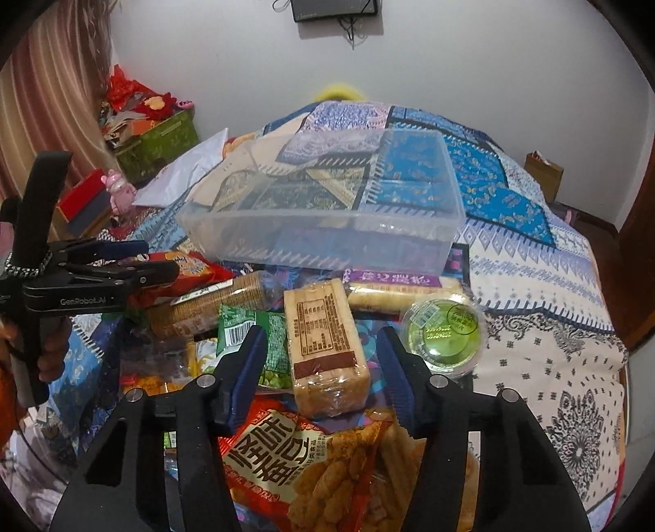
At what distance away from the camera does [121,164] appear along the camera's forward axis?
118.4 centimetres

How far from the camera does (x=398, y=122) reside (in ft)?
1.33

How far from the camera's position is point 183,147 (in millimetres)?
1336

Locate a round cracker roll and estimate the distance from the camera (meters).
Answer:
(209,307), 0.187 meters

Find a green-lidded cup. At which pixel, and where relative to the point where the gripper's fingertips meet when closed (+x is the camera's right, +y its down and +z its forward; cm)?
(446,332), offset (7.7, 0.1, 1.1)

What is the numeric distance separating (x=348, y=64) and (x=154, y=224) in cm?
116.9

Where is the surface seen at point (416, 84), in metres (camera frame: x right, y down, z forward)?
(0.470, -0.920, 0.923)

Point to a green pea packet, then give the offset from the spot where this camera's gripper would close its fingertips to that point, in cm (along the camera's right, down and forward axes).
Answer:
[275,341], offset (-2.9, 0.7, 2.4)

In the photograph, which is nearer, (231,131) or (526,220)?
(526,220)

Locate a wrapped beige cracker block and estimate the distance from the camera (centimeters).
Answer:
(324, 344), 12.7 centimeters

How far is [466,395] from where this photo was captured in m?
0.06

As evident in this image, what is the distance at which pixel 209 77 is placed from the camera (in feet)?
3.61

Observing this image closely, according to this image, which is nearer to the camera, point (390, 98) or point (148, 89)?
point (390, 98)

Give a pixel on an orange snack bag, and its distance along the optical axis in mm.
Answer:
[324,471], 94 mm

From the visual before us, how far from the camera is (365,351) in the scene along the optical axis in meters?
0.18

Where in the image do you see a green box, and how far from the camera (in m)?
(159,143), 1.147 m

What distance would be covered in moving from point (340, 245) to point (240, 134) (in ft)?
5.20

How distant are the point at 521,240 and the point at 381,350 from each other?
0.811 ft

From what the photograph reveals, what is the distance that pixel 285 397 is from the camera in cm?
15.6

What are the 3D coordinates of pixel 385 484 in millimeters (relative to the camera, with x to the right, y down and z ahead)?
(32, 104, 88)

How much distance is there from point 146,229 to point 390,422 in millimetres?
493

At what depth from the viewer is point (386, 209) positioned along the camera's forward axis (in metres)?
0.27

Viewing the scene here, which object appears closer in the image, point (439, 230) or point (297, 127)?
point (439, 230)
